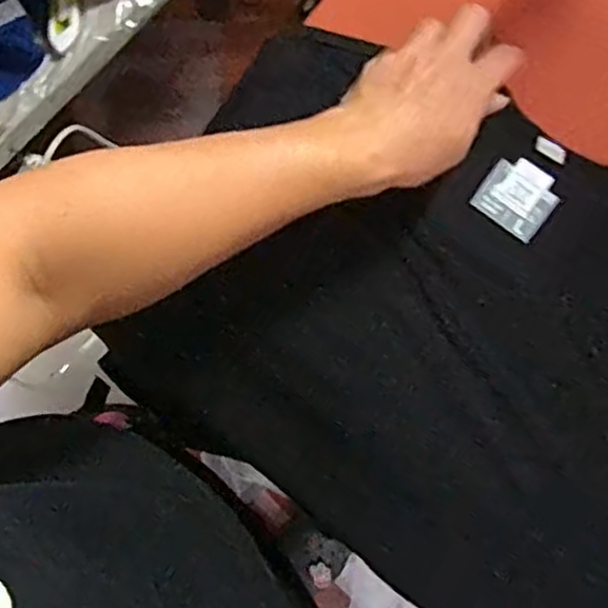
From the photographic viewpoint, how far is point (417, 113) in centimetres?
42.8

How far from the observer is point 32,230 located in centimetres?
29.8

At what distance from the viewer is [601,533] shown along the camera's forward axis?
56.9cm

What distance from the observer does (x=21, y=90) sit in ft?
2.100

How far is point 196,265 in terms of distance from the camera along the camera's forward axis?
374 mm

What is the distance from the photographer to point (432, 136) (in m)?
0.436

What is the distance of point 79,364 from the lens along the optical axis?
0.863 meters

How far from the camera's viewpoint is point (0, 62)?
0.629 m

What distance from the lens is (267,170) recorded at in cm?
37.2
